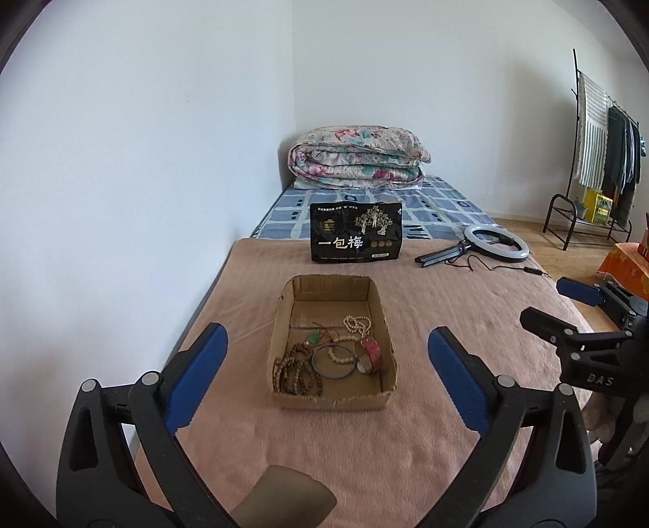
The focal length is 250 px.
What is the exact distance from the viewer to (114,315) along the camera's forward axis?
258 mm

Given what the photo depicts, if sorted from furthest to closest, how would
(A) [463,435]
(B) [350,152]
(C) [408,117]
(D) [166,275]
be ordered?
1. (C) [408,117]
2. (B) [350,152]
3. (D) [166,275]
4. (A) [463,435]

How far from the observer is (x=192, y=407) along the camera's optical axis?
7.6 centimetres

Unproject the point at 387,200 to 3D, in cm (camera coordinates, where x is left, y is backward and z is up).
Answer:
(-28.2, -110.3, 25.8)

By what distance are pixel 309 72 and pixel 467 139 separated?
1.204 metres

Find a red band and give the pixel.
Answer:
(371, 353)

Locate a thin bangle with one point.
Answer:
(334, 362)

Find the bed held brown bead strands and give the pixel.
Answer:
[298, 372]

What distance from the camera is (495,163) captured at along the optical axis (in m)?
1.533

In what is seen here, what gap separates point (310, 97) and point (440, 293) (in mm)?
1495

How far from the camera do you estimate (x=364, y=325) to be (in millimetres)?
448

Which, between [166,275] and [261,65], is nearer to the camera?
[166,275]

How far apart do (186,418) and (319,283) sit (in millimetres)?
429

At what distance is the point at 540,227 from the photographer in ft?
5.324

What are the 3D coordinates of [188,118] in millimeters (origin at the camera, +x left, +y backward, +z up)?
(289, -410, 289)

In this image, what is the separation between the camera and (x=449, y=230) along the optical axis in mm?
828

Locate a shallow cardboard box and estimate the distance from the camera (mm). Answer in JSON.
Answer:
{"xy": [284, 325], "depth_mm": 421}

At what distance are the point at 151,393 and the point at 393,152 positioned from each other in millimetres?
1279

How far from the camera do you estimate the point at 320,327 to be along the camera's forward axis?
1.464 ft

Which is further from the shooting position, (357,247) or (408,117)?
(408,117)

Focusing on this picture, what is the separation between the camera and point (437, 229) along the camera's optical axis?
0.836m
